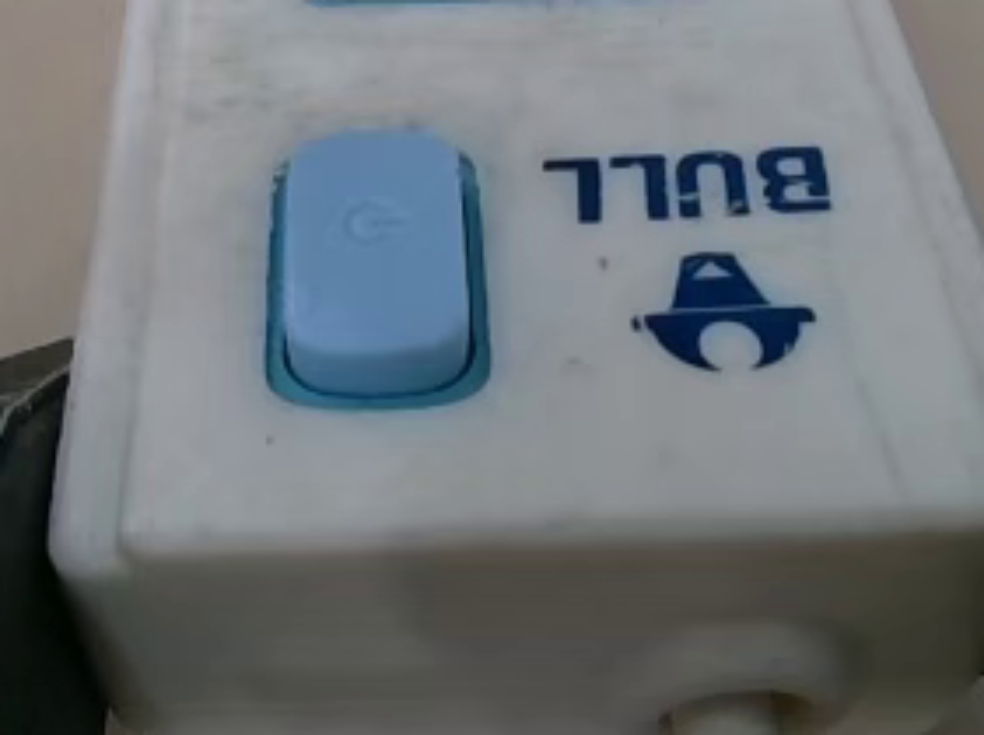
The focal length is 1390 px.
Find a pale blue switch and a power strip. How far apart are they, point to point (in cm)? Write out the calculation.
Pale blue switch: at (376, 288), depth ~ 7.4 cm
Power strip: at (555, 383), depth ~ 7.4 cm
Offset in the image plane ~ 1.1 cm
Depth offset = 7.4 - 7.4 = 0.0 cm
Straight-line distance = sqrt(offset in the image plane**2 + depth offset**2) = sqrt(1.1**2 + 0.0**2) = 1.1 cm
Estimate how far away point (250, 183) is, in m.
0.083
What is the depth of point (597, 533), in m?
0.069
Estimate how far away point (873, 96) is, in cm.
8.7
